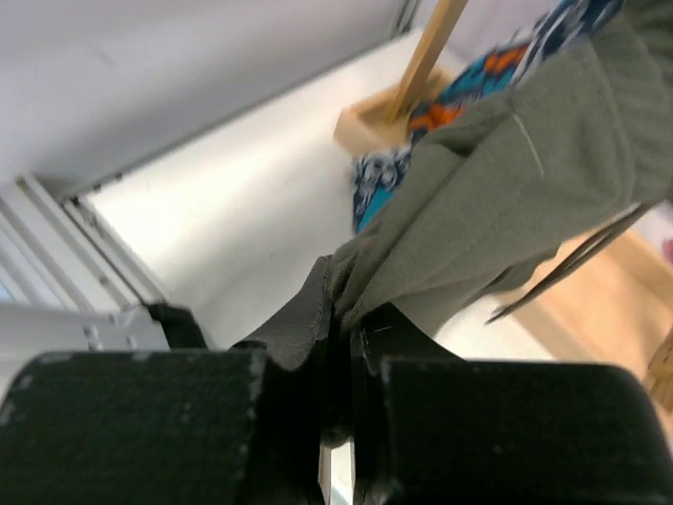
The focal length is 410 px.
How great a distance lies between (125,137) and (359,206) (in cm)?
30.9

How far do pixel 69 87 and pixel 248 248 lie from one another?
25.3cm

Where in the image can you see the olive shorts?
(526, 189)

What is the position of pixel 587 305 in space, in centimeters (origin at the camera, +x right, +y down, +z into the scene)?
(34.1, 7.0, 57.3)

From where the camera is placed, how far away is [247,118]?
0.641 m

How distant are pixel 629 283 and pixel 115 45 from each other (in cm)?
73.6

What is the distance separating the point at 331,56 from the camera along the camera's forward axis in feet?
2.363

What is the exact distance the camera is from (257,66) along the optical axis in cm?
60.0

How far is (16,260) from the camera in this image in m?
0.446

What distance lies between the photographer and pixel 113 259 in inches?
18.56

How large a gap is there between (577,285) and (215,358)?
0.649 m

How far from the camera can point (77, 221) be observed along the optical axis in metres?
0.494

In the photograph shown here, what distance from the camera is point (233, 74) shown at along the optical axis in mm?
577

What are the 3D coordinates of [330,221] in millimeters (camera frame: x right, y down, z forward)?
(-16, -46, 569)

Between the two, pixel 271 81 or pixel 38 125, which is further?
pixel 271 81

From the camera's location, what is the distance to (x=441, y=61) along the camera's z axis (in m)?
0.829
